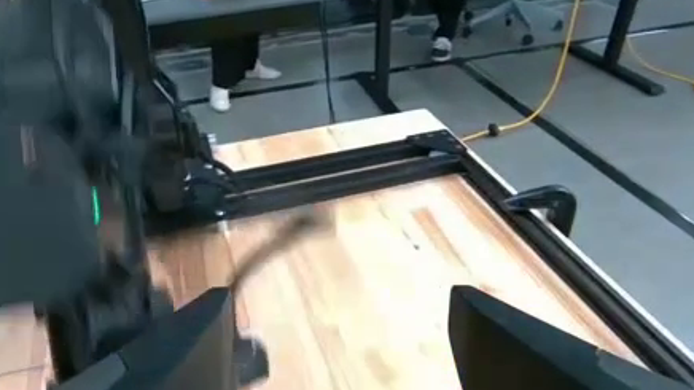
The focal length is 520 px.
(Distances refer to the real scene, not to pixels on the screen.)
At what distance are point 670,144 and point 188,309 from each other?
2.734 metres

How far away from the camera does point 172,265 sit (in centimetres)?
53.1

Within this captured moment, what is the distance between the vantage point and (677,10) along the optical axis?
3809 millimetres

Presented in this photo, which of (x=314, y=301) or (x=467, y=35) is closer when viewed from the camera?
(x=314, y=301)

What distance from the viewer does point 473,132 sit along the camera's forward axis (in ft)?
8.161

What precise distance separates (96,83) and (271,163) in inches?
19.51

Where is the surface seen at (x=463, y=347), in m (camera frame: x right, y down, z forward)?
(0.022, 0.029, 0.099)

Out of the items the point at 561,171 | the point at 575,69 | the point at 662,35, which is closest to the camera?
the point at 561,171

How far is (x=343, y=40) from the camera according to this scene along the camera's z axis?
349.6 centimetres

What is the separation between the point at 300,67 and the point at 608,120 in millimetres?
1669

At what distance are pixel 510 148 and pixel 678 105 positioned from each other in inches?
39.33

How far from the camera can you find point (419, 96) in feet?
9.217

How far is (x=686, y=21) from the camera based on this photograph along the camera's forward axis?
3634 millimetres

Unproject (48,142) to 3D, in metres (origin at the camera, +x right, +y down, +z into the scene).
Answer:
(-0.109, -0.019, 0.178)

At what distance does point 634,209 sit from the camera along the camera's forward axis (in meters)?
2.020

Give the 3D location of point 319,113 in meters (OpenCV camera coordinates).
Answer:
(-0.148, -0.407, 2.624)

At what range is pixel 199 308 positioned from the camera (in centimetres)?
9.0

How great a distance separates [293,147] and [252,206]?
0.485 ft

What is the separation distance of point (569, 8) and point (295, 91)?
7.065 feet

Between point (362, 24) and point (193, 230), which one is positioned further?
point (362, 24)

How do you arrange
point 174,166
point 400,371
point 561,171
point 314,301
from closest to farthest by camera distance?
point 400,371, point 314,301, point 174,166, point 561,171

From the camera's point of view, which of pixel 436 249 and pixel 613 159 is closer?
pixel 436 249

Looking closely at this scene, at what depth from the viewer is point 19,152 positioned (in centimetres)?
17.2
